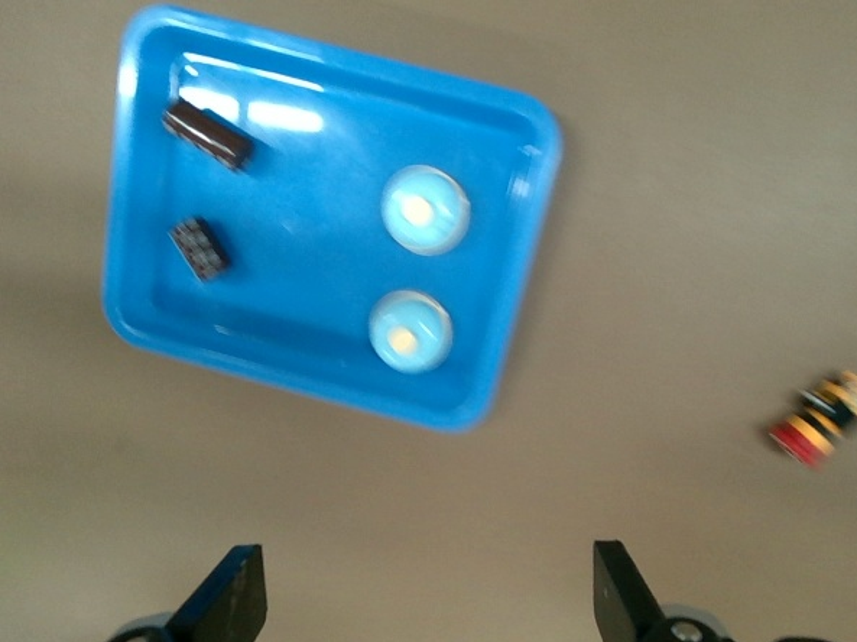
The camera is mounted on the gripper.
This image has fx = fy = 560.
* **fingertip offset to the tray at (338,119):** 3 inches to the left, 8 inches up, 12 inches forward.
